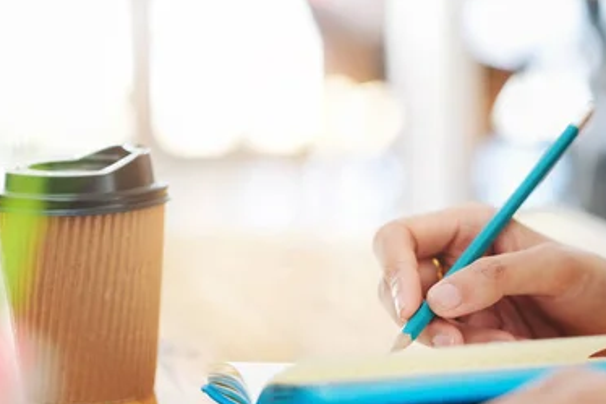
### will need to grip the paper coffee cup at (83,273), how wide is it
8.0 cm.

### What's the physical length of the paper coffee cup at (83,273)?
12.5 cm.

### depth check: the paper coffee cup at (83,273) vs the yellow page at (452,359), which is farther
The paper coffee cup.

